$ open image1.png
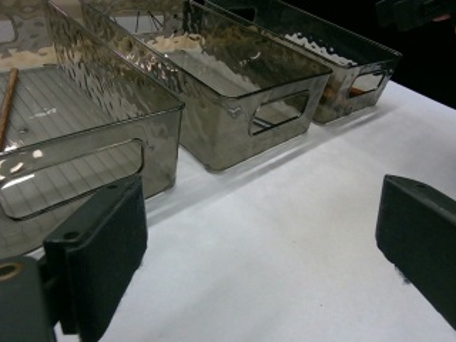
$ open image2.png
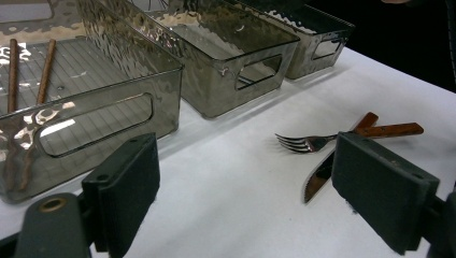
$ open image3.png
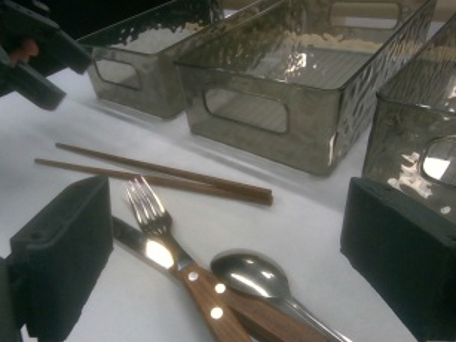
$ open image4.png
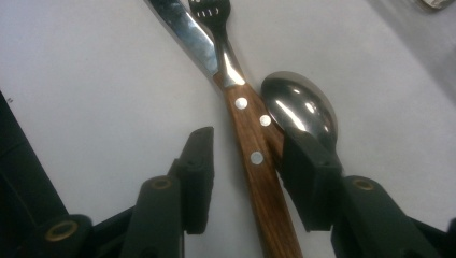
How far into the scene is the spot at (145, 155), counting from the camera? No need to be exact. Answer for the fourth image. 128 millimetres
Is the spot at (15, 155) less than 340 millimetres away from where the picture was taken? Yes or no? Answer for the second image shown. Yes
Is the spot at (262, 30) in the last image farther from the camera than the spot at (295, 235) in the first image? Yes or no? No
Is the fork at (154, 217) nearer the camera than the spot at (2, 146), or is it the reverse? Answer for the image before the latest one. The fork at (154, 217)
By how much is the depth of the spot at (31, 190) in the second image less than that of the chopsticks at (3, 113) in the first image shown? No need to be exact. 116 millimetres
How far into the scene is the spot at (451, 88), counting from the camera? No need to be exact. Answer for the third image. 350 millimetres
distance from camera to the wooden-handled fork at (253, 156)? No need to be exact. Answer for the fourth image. 107 millimetres
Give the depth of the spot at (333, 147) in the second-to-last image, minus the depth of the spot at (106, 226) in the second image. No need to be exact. 185 millimetres
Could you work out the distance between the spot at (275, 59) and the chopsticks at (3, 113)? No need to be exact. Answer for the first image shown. 284 millimetres
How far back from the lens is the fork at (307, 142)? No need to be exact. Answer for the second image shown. 269 millimetres
